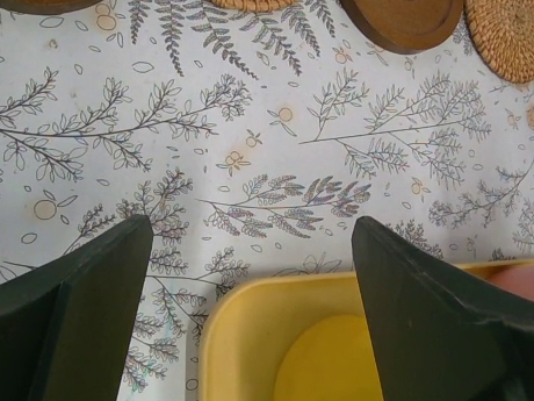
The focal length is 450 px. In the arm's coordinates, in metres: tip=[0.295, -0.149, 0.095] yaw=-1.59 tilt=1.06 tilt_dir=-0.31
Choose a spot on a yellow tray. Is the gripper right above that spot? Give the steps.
Yellow tray: at (254, 324)
Where the gripper would land: (174, 224)
Error right in the picture ≈ 0.043 m
Error up in the picture ≈ -0.052 m
Picture right, in the arm's axes = (cos(yaw), sin(yaw)) = (cos(-1.59), sin(-1.59)) = (-0.019, -1.000)
Picture up, in the arm's axes = (-sin(yaw), cos(yaw)) = (1.000, -0.019)
Move = error right × picture right + error up × picture up = 0.043 × (-0.019, -1.000) + (-0.052) × (1.000, -0.019) = (-0.053, -0.042) m
New position = tip + move = (0.295, -0.149) + (-0.053, -0.042) = (0.242, -0.191) m
Distance to move = √((-0.053)² + (-0.042)²) = 0.068 m
Lined up (within 0.02 m)? 0.068 ≥ 0.02, so no
